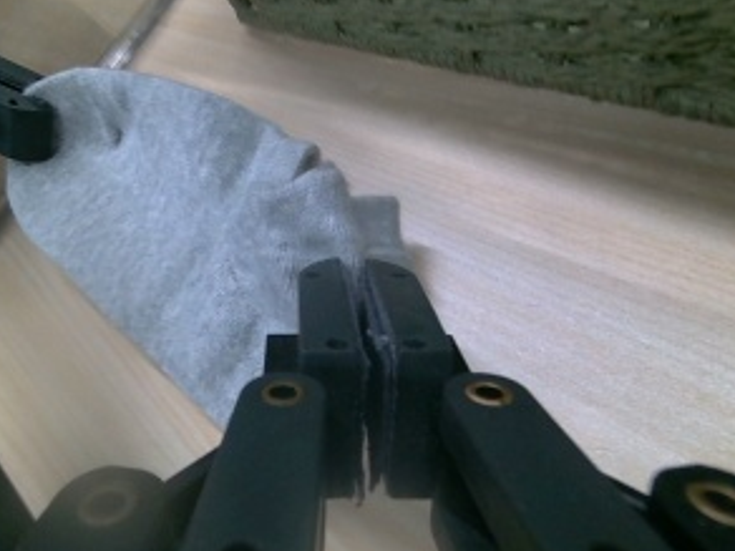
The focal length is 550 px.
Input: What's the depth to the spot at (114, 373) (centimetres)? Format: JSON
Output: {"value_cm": 18.3}
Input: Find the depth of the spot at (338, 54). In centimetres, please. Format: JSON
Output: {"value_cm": 20.4}
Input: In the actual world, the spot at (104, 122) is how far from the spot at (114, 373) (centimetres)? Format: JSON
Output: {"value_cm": 8.7}
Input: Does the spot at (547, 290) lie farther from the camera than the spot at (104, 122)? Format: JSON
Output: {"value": false}
